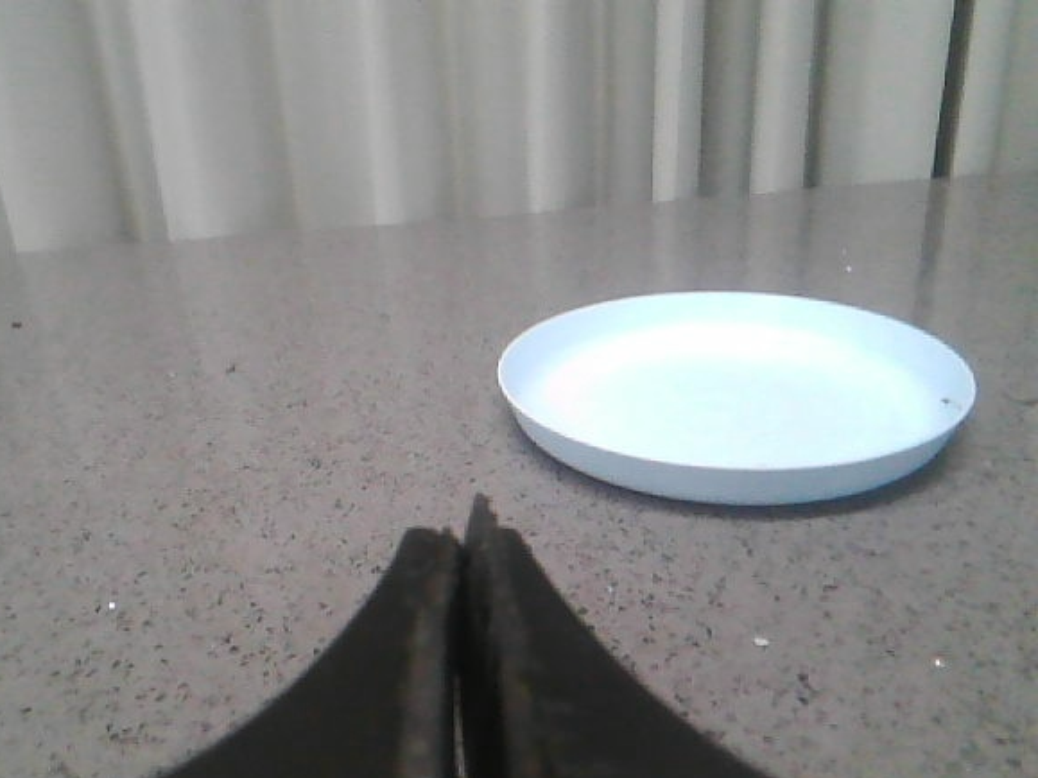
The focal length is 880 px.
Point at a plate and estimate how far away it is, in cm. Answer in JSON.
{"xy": [737, 398], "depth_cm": 37.7}
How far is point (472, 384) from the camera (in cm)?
41.4
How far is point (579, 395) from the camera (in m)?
0.394
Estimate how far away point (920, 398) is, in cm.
35.2
